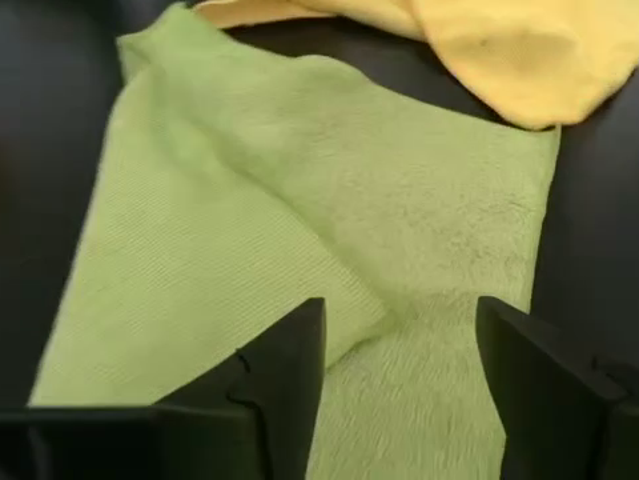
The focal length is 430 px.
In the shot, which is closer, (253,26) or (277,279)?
(277,279)

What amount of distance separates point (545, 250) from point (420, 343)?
8.5 centimetres

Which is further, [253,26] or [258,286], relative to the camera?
[253,26]

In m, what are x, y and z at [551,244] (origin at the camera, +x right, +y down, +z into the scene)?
(0.117, 0.002, 0.206)

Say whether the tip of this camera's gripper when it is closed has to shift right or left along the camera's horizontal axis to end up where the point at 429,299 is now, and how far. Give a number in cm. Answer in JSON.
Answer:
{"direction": "right", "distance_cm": 2.7}

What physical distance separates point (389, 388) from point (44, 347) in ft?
0.446

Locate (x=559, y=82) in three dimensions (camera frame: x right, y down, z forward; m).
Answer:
(0.165, -0.109, 0.280)

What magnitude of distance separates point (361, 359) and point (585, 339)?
0.321 ft

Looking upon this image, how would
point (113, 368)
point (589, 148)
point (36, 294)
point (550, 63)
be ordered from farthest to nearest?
point (550, 63) > point (589, 148) > point (36, 294) > point (113, 368)

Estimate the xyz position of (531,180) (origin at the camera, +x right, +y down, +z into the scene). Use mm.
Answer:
(119, -33, 230)

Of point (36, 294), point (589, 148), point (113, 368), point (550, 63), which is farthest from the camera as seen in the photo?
point (550, 63)

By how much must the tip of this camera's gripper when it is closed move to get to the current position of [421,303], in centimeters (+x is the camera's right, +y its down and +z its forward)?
(2.3, 0.8, 7.8)

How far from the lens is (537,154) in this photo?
243 mm

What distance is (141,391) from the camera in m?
0.165

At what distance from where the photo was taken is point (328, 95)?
0.834 feet

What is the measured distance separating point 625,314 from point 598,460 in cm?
15.9

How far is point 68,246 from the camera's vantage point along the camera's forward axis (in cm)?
21.0

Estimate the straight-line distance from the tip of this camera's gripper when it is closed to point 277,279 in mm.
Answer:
90

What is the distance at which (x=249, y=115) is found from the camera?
0.240 m

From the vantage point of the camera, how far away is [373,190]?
22.3cm

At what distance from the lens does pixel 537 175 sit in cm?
23.3

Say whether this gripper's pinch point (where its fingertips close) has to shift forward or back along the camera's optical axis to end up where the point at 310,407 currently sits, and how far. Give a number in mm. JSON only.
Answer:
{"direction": "back", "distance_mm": 20}

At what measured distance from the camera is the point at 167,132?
0.793ft

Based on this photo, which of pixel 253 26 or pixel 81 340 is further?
pixel 253 26

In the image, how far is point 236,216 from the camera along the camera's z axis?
0.209 metres

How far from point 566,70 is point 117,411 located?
340 millimetres

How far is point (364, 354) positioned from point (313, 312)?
0.280 feet
